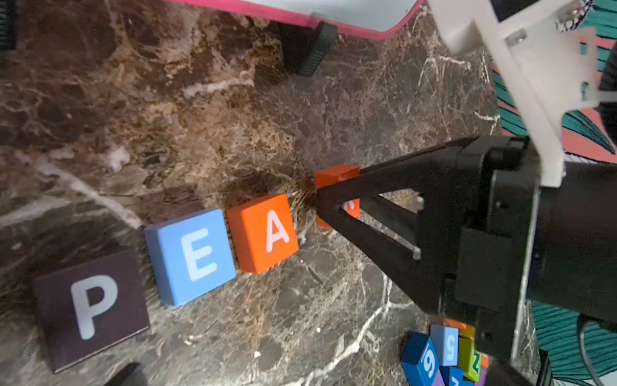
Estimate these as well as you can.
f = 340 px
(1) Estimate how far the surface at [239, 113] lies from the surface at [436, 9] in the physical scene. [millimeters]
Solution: Straight line: 101 mm.
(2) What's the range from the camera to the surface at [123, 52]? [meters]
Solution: I'd say 0.138 m.
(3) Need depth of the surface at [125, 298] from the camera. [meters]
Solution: The camera is 0.122 m from the surface at [125, 298].
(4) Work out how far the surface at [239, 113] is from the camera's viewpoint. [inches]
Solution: 7.0 in or so.
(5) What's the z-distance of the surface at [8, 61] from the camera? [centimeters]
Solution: Around 11.3 cm.
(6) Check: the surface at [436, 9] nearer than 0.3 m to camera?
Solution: yes
